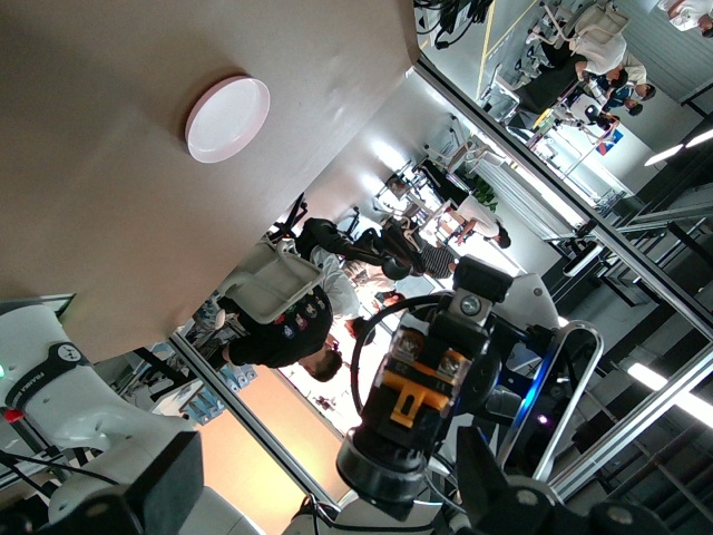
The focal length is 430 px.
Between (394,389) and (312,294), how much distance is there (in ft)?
7.144

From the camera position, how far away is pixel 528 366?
31.7 cm

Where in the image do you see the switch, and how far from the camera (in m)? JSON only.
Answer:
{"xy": [429, 395], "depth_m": 0.233}

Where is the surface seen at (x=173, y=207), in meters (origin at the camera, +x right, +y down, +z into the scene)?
(-0.384, -0.132, 0.883)

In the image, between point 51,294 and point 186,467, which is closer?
point 186,467

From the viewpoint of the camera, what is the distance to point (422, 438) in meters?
0.231

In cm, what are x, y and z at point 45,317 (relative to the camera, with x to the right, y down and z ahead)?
(-56.2, 8.0, 76.2)

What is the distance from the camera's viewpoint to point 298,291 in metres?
2.129

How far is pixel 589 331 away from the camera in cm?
29.4

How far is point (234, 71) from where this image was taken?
2.356ft

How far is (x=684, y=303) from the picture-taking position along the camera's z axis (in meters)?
1.130

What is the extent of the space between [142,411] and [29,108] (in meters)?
0.524

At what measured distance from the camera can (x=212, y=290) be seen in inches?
56.00

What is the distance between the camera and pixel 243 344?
2.204 meters

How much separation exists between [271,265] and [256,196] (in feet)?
3.453

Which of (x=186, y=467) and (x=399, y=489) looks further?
(x=399, y=489)

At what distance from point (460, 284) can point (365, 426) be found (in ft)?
0.327

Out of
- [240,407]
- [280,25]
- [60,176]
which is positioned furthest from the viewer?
[240,407]
